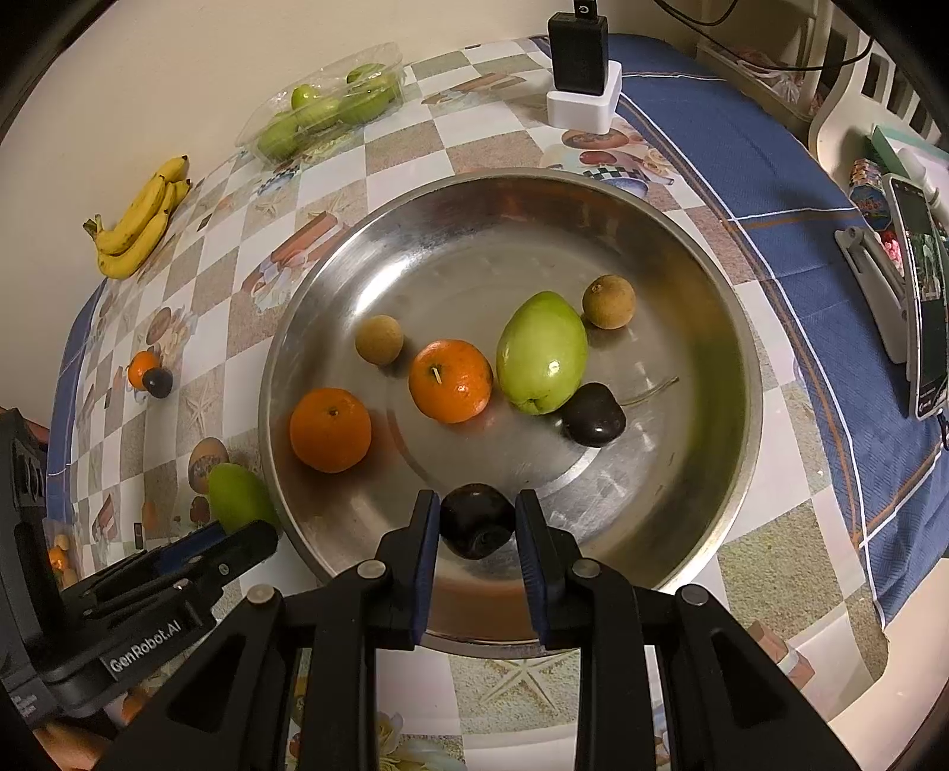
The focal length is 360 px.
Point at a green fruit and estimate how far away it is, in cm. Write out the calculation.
Pixel: (541, 346)
Edge pixels: (504, 392), (580, 317)
Apparent size = √((580 − 504)² + (392 − 317)²) = 107 px
Actual size ≈ 4.4 cm
Depth = focal length × actual size ÷ apparent size = 360 × 4.4 ÷ 107 = 14.8 cm
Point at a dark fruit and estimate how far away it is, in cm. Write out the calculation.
Pixel: (475, 525)
Edge pixels: (454, 490), (497, 549)
Apparent size = √((497 − 454)² + (549 − 490)²) = 73 px
Actual size ≈ 2.5 cm
Depth = focal length × actual size ÷ apparent size = 360 × 2.5 ÷ 73 = 12.3 cm
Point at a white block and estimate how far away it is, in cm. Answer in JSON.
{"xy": [568, 111], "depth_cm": 19.8}
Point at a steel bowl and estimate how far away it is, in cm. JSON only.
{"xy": [449, 258], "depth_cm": 19.6}
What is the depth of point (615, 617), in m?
0.061
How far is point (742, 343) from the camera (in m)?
0.121
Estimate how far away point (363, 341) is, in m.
0.176
